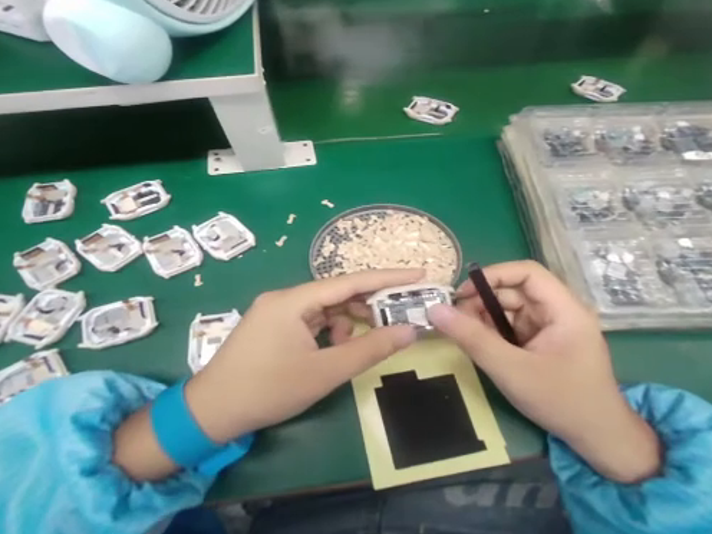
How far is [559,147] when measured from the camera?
13.86 inches

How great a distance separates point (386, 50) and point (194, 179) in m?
0.487

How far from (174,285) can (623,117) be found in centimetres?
41.4

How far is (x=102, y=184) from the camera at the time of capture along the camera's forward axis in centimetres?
41.6

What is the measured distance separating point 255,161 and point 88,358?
22.8 centimetres

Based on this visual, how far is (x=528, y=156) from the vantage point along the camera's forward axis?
0.347m

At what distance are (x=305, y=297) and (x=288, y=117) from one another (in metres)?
0.650

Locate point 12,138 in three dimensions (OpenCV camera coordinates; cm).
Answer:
(-36.5, -17.9, 45.2)

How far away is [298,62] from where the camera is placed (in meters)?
0.672

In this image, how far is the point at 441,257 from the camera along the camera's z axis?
35.5cm

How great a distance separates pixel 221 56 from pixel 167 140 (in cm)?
22.6

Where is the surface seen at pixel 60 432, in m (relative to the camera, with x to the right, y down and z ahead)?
(-0.135, 0.096, 0.238)

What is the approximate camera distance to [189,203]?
0.402 m

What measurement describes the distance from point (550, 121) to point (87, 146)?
46.8 cm

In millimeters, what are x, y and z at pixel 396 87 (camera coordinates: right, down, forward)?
(74, -429, 737)

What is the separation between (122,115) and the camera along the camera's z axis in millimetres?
467

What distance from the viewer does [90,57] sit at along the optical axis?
213 millimetres

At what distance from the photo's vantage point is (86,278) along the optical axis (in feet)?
1.203
